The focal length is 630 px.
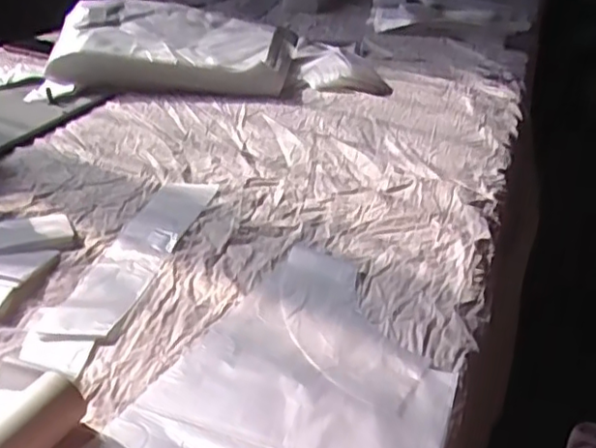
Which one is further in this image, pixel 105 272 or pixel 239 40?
pixel 239 40

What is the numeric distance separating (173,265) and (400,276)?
21.0 centimetres

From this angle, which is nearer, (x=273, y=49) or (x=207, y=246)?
(x=207, y=246)

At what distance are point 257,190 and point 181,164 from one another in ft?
0.39

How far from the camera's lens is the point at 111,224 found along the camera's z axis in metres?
0.65

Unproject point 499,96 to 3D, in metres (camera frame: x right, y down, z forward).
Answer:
(0.319, -0.202, 0.997)

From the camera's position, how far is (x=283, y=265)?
588 mm

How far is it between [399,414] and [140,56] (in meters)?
0.73

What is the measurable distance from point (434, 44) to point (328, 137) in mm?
543

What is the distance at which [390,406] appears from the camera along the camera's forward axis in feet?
1.47

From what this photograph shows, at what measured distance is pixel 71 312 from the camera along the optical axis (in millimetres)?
524

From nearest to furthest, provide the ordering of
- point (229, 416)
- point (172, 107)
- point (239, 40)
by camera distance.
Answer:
point (229, 416) → point (172, 107) → point (239, 40)

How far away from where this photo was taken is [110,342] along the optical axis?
0.50 metres

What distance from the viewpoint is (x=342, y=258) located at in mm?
604

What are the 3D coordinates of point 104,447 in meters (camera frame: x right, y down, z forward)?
(-0.126, 0.145, 0.416)

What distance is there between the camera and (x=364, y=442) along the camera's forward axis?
41.9 cm

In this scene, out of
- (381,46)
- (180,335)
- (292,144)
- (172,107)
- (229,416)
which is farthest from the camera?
(381,46)

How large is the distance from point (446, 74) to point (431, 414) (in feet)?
2.49

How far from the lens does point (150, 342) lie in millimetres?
505

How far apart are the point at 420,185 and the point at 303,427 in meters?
0.36

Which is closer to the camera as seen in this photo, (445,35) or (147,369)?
(147,369)

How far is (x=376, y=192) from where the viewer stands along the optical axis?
718 mm

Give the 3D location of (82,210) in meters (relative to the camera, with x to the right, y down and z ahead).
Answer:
(-0.230, -0.015, 0.679)
